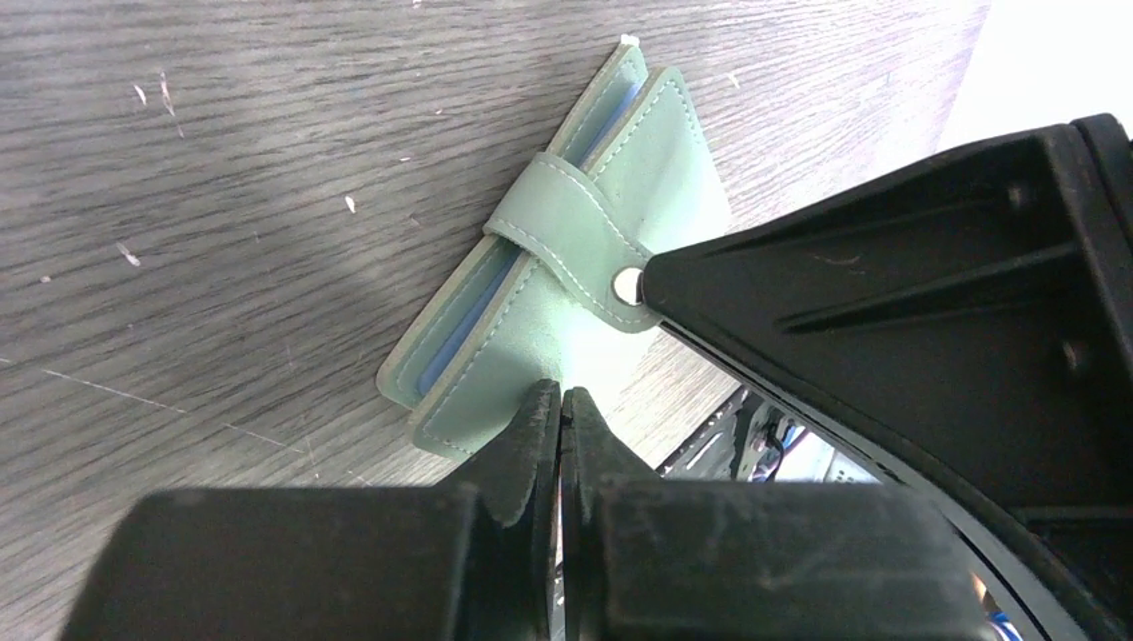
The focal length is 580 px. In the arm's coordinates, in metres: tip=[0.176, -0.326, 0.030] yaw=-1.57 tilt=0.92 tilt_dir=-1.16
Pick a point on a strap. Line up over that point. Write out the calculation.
Strap: pixel (552, 217)
Going straight down, the gripper lands at: (556, 393)
Error right in the picture: about 0.000 m
Error up in the picture: about 0.048 m
Picture right, in the arm's axes = (cos(yaw), sin(yaw)) = (cos(-1.57), sin(-1.57)) = (0.001, -1.000)
Picture up, in the arm's axes = (-sin(yaw), cos(yaw)) = (1.000, 0.001)
Move = error right * picture right + error up * picture up = 0.000 * (0.001, -1.000) + 0.048 * (1.000, 0.001) = (0.048, 0.000) m
New position = tip + move = (0.176, -0.326) + (0.048, 0.000) = (0.224, -0.326) m
Distance to move = sqrt(0.048^2 + 0.000^2) = 0.048 m
Lined up already (within 0.02 m)? 0.048 >= 0.02, so no
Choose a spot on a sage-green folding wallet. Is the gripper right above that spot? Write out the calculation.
Sage-green folding wallet: pixel (615, 199)
Going straight down, the gripper lands at: (556, 393)
Error right in the picture: about 0.019 m
Error up in the picture: about 0.047 m
Picture right, in the arm's axes = (cos(yaw), sin(yaw)) = (cos(-1.57), sin(-1.57)) = (0.001, -1.000)
Picture up, in the arm's axes = (-sin(yaw), cos(yaw)) = (1.000, 0.001)
Move = error right * picture right + error up * picture up = 0.019 * (0.001, -1.000) + 0.047 * (1.000, 0.001) = (0.047, -0.019) m
New position = tip + move = (0.176, -0.326) + (0.047, -0.019) = (0.223, -0.345) m
Distance to move = sqrt(0.047^2 + (-0.019)^2) = 0.051 m
Lined up (within 0.02 m)? 0.051 >= 0.02, so no
